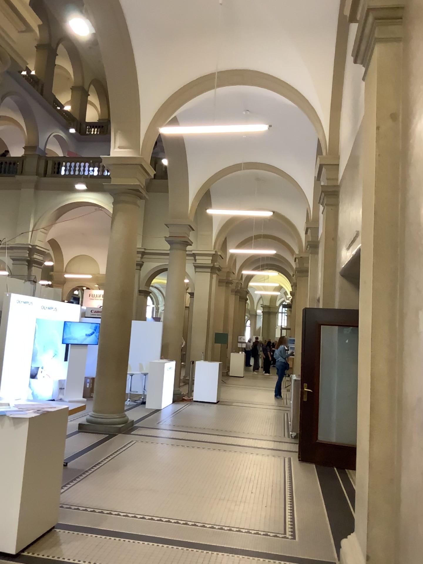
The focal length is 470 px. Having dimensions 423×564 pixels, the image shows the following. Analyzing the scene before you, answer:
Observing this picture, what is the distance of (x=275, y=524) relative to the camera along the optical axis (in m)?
4.17

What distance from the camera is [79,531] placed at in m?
3.90

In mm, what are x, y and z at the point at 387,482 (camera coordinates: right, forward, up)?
(1129, 3016, -1302)

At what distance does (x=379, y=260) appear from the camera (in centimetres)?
329

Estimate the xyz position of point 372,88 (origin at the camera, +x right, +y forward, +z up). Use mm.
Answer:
(1164, 3410, 1400)

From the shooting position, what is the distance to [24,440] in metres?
3.49

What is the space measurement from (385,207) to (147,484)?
368 cm

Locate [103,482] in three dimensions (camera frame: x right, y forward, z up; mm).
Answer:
(-1147, 4934, -2129)

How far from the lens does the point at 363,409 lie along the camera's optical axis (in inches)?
129

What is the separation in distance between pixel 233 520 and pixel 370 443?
174 cm

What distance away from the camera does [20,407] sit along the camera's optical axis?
3748 mm

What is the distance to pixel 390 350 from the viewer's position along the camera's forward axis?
10.5 feet

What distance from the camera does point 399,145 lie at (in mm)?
3350

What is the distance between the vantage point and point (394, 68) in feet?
11.1
